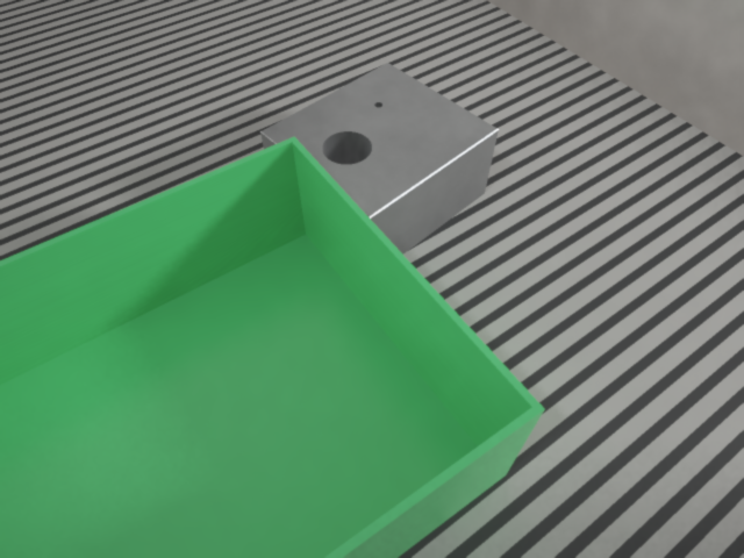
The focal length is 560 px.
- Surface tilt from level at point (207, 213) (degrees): 90
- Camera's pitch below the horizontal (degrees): 53
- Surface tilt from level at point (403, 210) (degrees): 90
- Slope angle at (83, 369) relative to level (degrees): 0
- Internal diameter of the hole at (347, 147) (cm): 3.6
